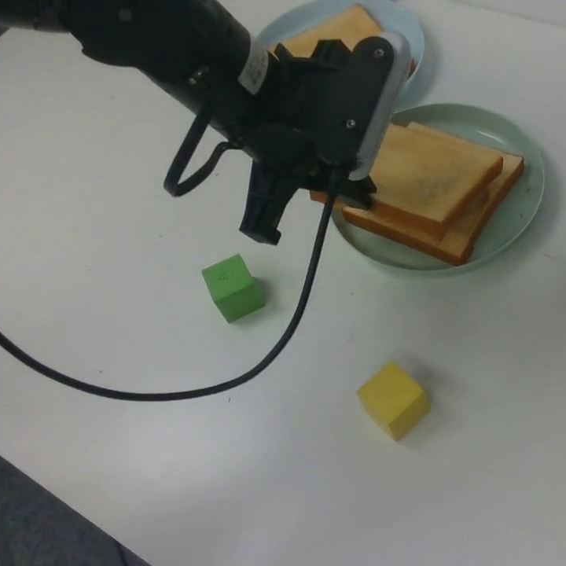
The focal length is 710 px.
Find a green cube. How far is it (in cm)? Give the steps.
Location: (237, 293)
Edge pixels: (220, 262), (246, 314)
Size in the image = sqrt((246 - 220)^2 + (314 - 262)^2) = 58 px
Real size ≈ 4.7 cm
Depth = focal length * real size / size in the image = 710 * 4.7 / 58 = 57.5 cm
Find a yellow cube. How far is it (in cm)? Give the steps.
Location: (394, 398)
Edge pixels: (372, 378), (416, 422)
Size in the image = sqrt((416 - 372)^2 + (422 - 378)^2) = 62 px
Real size ≈ 4.5 cm
Depth = focal length * real size / size in the image = 710 * 4.5 / 62 = 51.5 cm
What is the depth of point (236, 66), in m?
0.401
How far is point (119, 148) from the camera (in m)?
0.733
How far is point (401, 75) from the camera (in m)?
0.414
